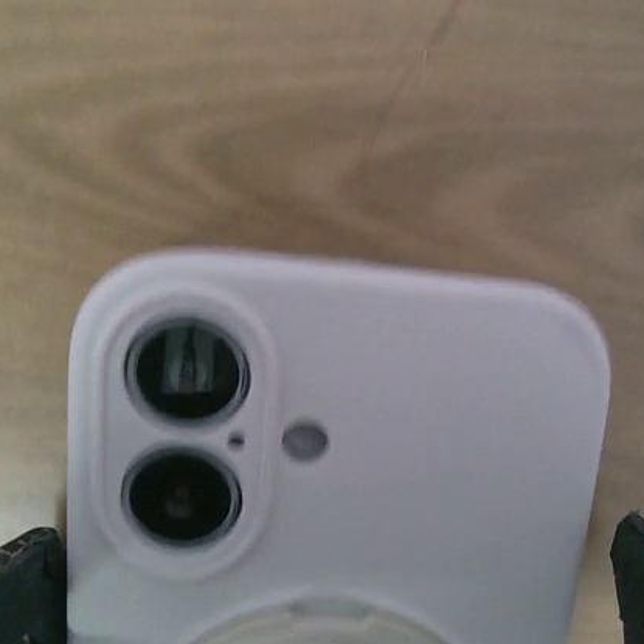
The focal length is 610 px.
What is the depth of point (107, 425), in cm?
8.1
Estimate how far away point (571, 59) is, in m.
0.089
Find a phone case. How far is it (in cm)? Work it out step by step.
Pixel: (390, 579)
Edges: (69, 484), (593, 484)
Apparent size = 593 - 69 = 524 px
True size ≈ 7.5 cm
Distance from the camera = focal length * true size / apparent size = 610 * 7.5 / 524 = 8.7 cm
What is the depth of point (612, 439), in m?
0.099
